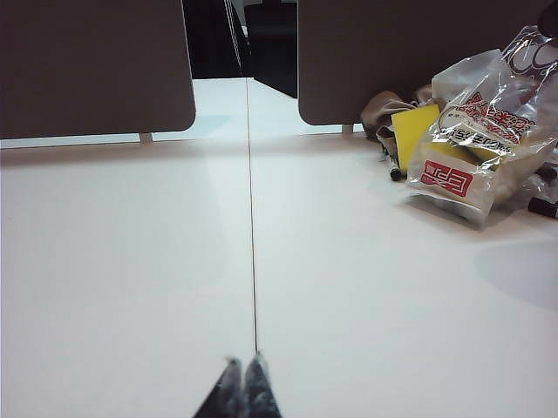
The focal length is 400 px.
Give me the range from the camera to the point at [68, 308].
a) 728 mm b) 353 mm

b)

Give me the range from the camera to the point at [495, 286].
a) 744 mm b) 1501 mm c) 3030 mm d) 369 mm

d)

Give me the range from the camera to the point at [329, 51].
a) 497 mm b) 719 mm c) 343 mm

b)

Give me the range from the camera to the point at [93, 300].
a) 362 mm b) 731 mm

a)

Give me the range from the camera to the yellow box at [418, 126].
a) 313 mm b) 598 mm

b)

